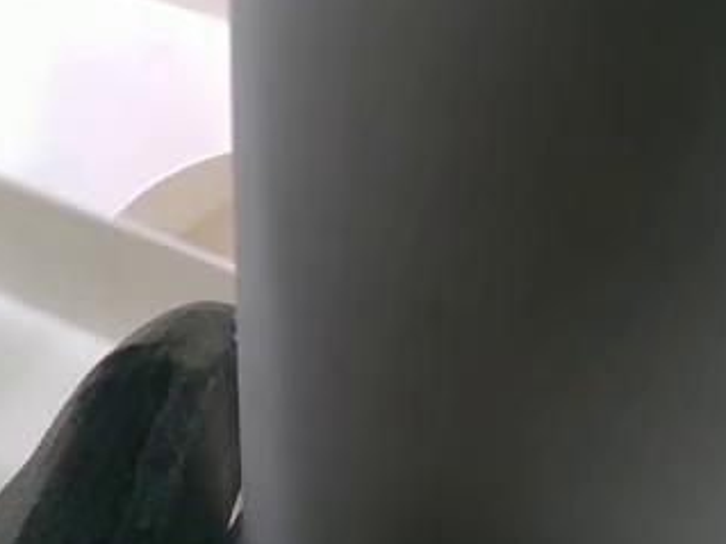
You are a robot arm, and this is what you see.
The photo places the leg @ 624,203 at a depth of 0.049 m.
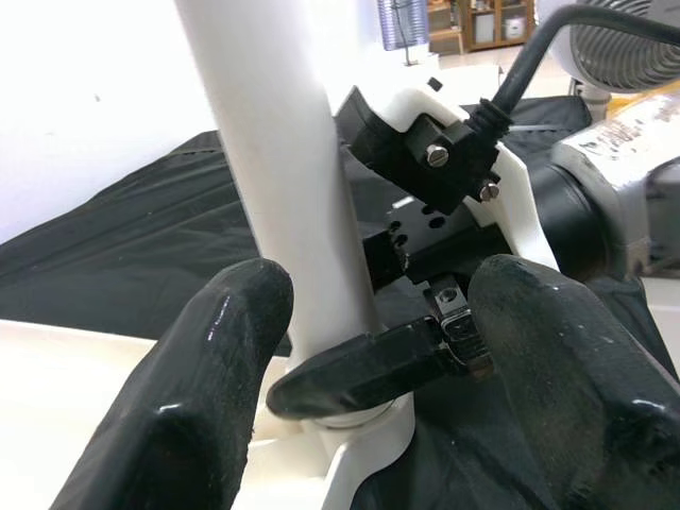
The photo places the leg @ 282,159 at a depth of 0.133 m.
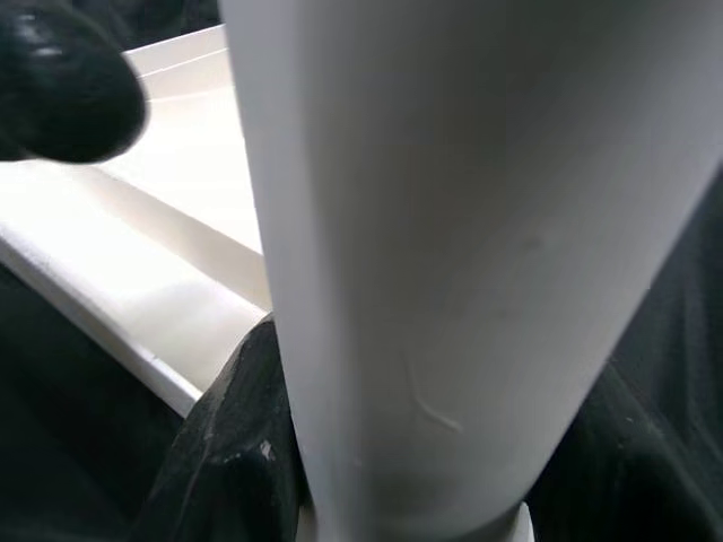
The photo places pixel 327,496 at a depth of 0.064 m.
